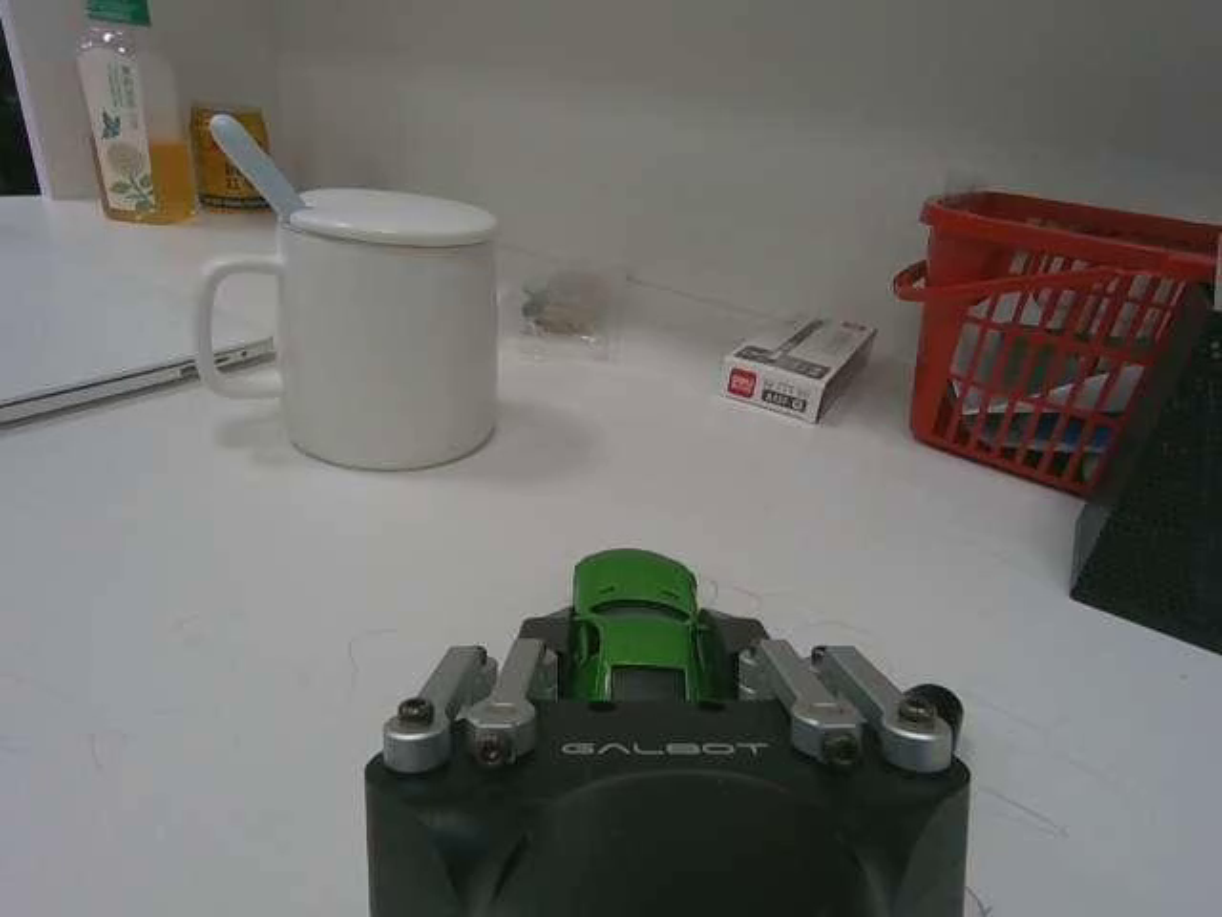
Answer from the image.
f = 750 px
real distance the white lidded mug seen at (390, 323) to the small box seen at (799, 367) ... 22.9 cm
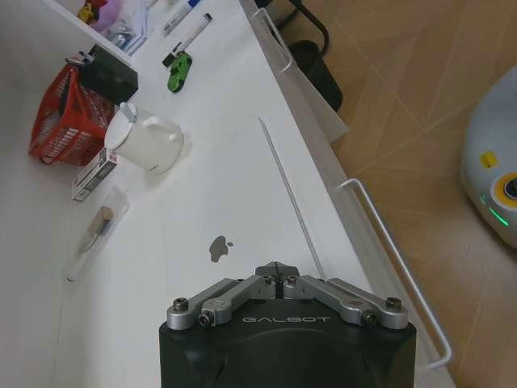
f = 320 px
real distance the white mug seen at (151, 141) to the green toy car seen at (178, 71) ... 19.3 cm
